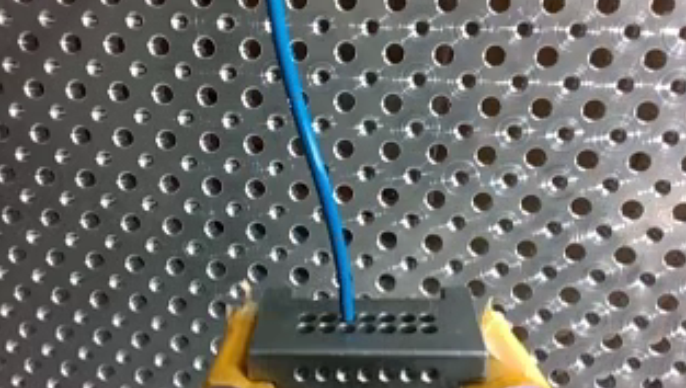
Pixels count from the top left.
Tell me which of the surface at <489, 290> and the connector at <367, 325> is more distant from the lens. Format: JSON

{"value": "surface at <489, 290>"}

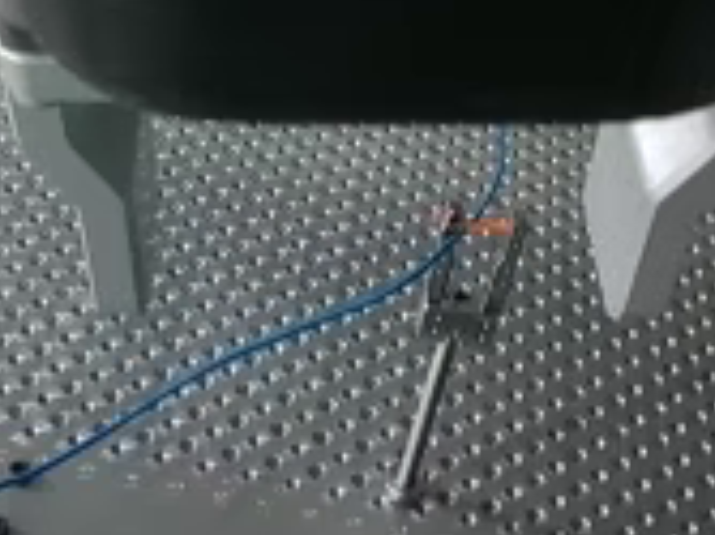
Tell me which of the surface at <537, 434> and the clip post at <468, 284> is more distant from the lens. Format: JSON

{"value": "surface at <537, 434>"}

